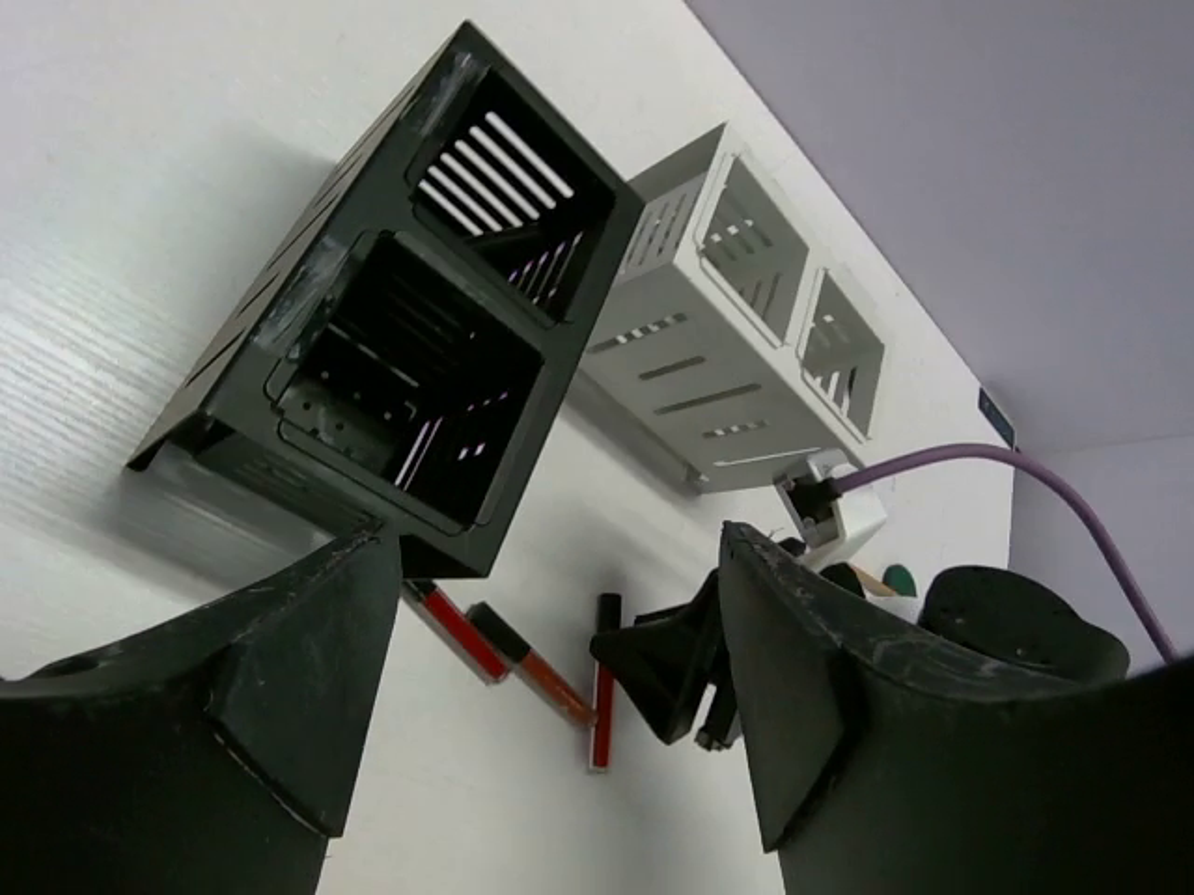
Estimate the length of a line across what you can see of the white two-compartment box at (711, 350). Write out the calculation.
Real size ≈ 14.9 cm
Opposite edges: (634, 414), (829, 255)
Apparent size = √((829 - 634)² + (414 - 255)²) = 252 px
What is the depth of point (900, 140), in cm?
65.4
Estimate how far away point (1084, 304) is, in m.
0.75
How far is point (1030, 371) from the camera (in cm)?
85.6
